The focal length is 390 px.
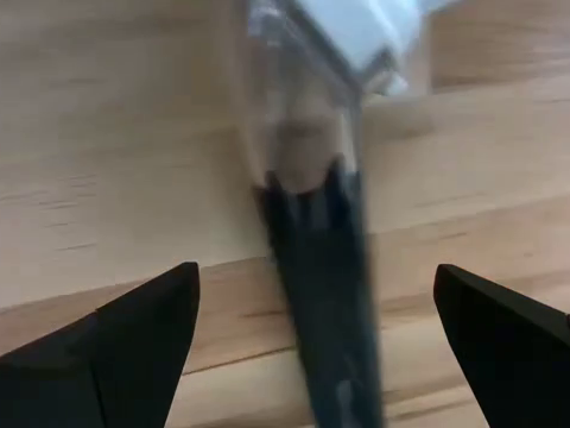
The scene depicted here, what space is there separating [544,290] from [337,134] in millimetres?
119

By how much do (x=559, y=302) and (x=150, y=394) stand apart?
0.17 metres

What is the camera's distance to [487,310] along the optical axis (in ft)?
0.27

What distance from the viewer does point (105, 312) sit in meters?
0.07

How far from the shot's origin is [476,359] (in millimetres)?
87

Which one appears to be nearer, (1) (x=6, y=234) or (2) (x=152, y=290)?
(2) (x=152, y=290)

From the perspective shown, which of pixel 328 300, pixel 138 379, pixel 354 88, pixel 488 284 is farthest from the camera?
pixel 328 300

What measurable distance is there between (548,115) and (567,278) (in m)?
0.07

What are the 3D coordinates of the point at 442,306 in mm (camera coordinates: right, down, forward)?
(42, 25, 103)

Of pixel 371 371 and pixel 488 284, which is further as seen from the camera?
pixel 371 371

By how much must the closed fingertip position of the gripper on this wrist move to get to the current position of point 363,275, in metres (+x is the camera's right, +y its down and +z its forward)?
(0.017, 0.001, 0.026)

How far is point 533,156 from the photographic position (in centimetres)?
13.5

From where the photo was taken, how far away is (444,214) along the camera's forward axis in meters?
0.14

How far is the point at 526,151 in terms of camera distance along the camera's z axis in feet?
0.44

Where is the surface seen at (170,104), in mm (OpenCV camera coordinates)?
(-31, -30, 106)

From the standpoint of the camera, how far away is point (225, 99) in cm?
10.8

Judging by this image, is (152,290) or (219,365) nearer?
(152,290)

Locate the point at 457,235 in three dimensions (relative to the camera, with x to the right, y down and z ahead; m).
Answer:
(0.064, 0.008, 0.141)

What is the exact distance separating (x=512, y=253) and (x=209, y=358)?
0.12m

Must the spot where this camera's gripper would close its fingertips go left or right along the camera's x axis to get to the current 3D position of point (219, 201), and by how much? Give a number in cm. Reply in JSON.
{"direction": "left", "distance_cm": 3.2}

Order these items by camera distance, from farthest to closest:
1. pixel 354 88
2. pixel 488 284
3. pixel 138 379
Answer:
1. pixel 354 88
2. pixel 488 284
3. pixel 138 379

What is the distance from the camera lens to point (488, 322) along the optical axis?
8.2 cm

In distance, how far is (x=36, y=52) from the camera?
96 mm

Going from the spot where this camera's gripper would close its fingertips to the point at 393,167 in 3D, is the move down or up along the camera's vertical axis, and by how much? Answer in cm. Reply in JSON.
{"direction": "up", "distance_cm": 3.5}

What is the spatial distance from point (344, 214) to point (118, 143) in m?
0.07

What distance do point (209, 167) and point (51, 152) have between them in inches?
1.67

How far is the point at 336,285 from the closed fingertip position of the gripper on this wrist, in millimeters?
23
